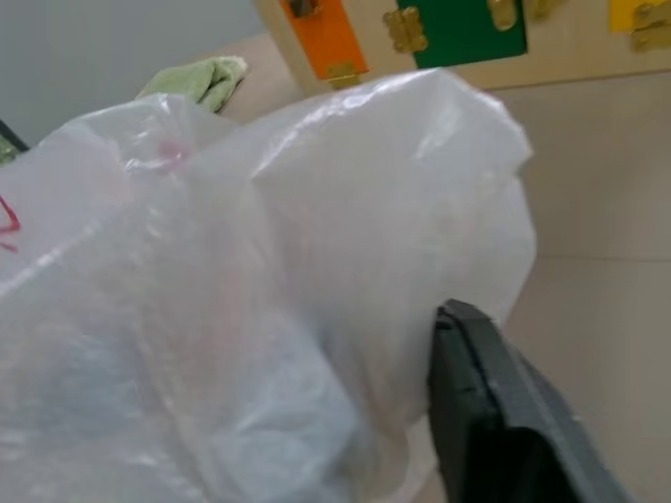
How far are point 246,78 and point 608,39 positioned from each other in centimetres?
38.1

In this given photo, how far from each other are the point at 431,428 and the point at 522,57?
9.69 inches

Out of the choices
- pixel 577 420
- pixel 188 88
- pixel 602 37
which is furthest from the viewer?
pixel 188 88

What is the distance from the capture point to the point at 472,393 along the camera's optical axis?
0.066 m

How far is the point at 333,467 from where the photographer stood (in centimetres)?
7.6

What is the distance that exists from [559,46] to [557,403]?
23.9cm

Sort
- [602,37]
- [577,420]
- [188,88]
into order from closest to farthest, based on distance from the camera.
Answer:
1. [577,420]
2. [602,37]
3. [188,88]

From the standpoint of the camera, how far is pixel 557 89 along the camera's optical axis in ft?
0.797

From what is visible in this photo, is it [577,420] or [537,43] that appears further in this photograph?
[537,43]

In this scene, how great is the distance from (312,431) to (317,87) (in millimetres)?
312

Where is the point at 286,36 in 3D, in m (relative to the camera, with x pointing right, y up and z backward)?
(-0.032, 0.161, -0.308)

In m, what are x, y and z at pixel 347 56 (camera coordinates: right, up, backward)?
(0.013, 0.143, -0.302)

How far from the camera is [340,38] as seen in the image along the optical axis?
0.292m

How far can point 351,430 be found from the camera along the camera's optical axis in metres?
0.080

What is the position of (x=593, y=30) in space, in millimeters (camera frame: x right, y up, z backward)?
(142, 119, -220)

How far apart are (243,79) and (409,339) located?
1.592 feet

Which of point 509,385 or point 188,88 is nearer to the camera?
point 509,385

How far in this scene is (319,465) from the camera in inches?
2.96

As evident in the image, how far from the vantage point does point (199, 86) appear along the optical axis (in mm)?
462

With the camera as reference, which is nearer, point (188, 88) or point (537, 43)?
point (537, 43)

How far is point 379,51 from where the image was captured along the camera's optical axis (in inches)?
11.33

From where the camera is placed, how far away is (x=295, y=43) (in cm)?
31.1

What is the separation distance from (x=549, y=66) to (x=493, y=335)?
0.231 metres
